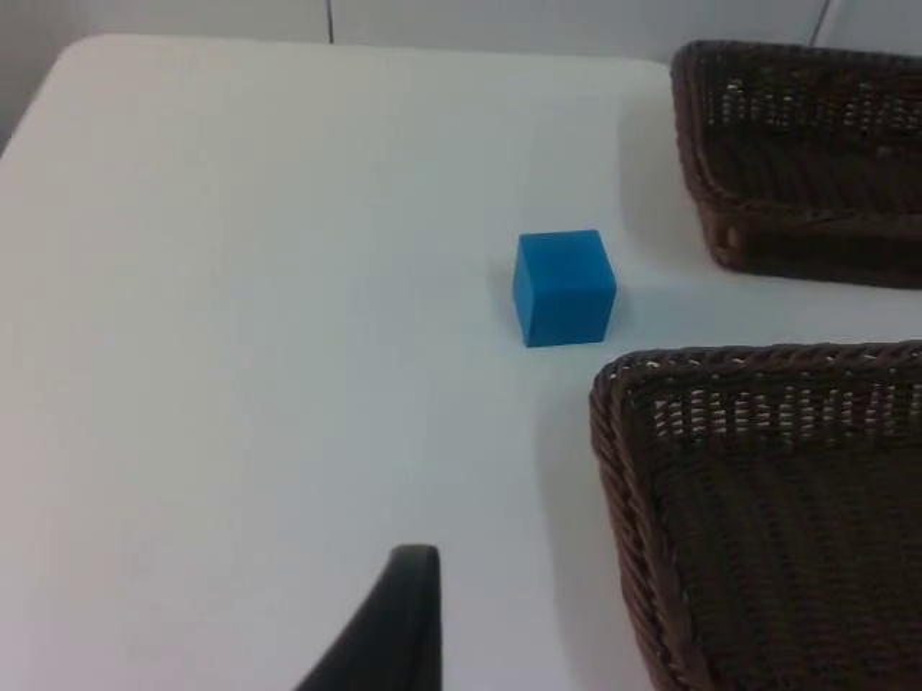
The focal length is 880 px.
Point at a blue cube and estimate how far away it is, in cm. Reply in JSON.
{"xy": [562, 285], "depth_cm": 50.3}
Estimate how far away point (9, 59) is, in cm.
74.8
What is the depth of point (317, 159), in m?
0.642
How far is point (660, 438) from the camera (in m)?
0.470
